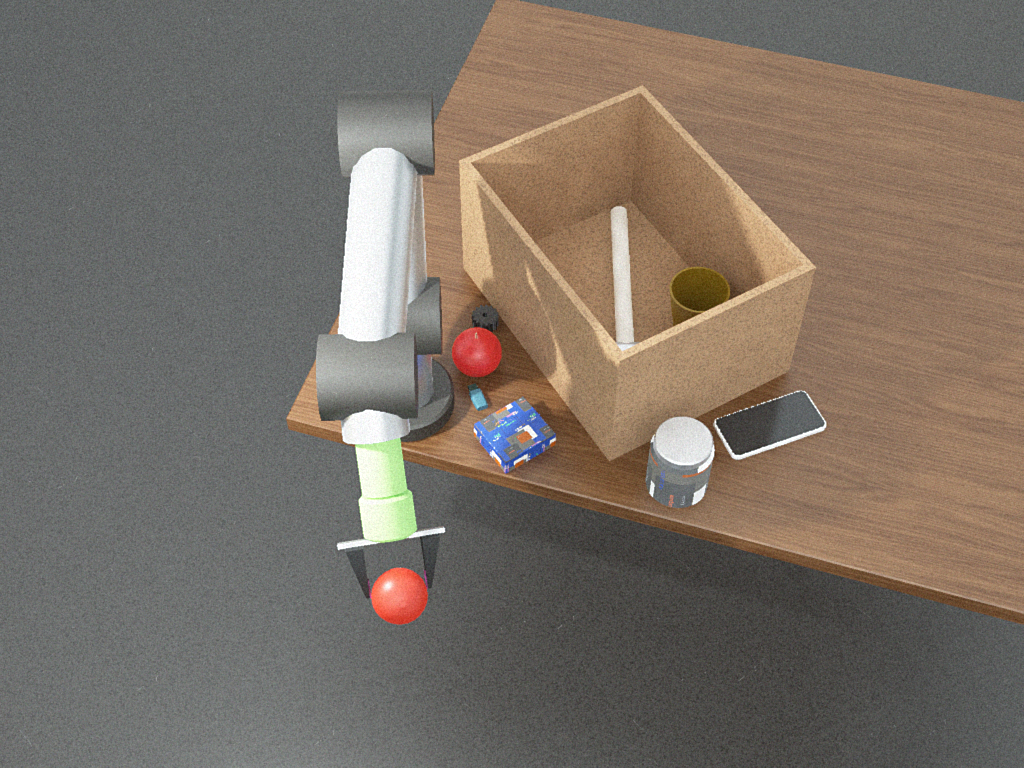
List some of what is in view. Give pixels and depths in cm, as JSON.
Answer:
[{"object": "cup", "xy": [696, 292], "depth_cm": 202.6}, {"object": "plug", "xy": [477, 397], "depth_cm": 195.1}]

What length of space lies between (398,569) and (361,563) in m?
0.045

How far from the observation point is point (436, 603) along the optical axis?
248.8 centimetres

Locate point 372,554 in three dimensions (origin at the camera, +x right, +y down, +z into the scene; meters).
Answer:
(-0.251, 0.306, 2.547)

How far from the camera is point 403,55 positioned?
3355 mm

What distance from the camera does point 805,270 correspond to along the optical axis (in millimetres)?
1812

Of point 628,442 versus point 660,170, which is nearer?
point 628,442

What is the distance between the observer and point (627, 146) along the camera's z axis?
6.843ft

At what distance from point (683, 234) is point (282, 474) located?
3.181ft

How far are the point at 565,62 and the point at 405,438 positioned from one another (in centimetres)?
80.9

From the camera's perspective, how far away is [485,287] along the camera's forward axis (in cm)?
205.5

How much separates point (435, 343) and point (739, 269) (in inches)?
18.54

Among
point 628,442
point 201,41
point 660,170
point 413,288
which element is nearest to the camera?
point 413,288

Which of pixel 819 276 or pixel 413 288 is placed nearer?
pixel 413 288

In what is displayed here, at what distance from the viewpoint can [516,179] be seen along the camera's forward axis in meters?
2.005

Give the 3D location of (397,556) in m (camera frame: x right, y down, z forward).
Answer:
(-0.206, 0.310, 2.544)

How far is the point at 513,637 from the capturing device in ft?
8.034

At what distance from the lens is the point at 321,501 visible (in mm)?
2613
